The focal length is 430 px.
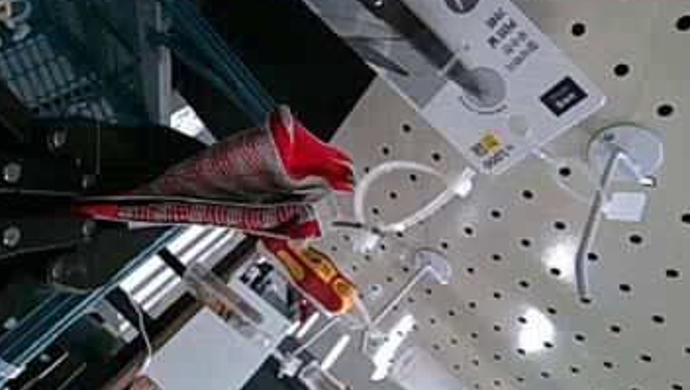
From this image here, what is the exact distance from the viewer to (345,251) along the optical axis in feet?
1.410

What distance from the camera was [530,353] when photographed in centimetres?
36.3

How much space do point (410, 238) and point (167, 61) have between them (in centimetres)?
23.5

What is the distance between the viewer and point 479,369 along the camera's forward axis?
41.5 cm

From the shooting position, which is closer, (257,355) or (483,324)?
(483,324)

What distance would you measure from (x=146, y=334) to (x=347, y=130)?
1.040 m

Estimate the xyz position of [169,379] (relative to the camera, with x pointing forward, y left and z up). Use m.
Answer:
(1.113, 0.475, -0.499)

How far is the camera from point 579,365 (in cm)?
33.9

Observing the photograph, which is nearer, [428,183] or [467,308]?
[428,183]

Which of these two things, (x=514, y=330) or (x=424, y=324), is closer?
(x=514, y=330)

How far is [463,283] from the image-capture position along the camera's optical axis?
0.359 metres

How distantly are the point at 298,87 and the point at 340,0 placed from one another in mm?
163

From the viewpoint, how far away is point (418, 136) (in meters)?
0.302

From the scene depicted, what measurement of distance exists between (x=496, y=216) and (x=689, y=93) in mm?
130

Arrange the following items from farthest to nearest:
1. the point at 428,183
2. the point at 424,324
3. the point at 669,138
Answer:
the point at 424,324 → the point at 428,183 → the point at 669,138

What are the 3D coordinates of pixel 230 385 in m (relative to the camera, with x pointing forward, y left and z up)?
(1.128, 0.313, -0.519)

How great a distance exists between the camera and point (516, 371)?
1.264 ft

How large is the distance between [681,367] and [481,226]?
15.9 centimetres

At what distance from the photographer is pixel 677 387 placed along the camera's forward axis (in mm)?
299

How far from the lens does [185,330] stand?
3.858 feet

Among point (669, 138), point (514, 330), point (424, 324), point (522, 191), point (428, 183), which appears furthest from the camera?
point (424, 324)

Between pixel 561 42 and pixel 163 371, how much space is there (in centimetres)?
121.7

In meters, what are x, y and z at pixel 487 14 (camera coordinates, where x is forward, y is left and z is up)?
(0.187, -0.061, 0.078)
